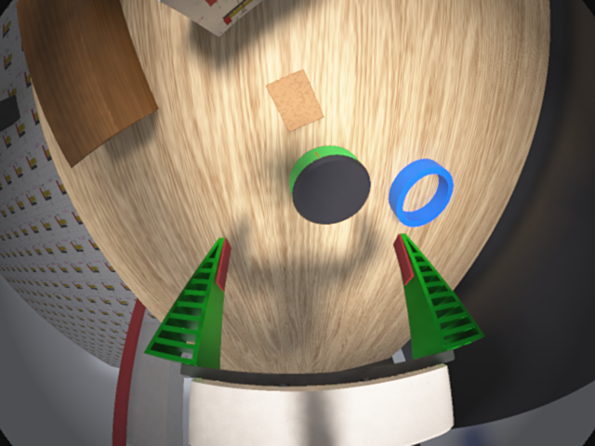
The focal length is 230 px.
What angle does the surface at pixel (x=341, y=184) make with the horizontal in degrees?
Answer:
0
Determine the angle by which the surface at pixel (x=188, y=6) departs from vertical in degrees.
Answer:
0
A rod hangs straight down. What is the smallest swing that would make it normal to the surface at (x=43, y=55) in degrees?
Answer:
0
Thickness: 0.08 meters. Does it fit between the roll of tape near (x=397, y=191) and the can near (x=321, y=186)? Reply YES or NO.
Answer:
NO
